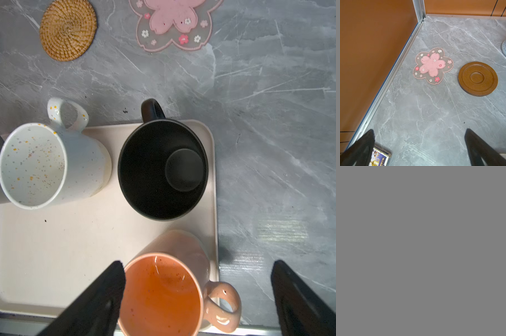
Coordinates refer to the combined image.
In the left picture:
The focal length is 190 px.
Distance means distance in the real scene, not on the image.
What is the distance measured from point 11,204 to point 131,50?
0.32 m

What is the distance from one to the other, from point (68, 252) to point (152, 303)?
0.17 meters

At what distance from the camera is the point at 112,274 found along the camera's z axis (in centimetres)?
9.0

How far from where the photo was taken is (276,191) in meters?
0.24

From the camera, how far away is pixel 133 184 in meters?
0.21

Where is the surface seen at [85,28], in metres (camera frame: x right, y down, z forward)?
(-0.132, -0.216, 0.330)

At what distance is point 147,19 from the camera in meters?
0.30

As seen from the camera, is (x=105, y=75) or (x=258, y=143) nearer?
(x=258, y=143)

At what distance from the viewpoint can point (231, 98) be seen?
0.849 ft

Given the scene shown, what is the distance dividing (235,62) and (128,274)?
0.28m

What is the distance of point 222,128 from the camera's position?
263 mm

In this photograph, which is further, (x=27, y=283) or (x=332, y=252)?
(x=27, y=283)

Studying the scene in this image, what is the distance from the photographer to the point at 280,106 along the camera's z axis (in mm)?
238

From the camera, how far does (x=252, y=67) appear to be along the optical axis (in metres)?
0.25

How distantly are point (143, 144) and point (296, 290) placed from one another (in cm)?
17.9

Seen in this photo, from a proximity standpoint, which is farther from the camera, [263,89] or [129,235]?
[129,235]

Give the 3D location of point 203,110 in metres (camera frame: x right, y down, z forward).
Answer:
(0.053, -0.079, 0.272)
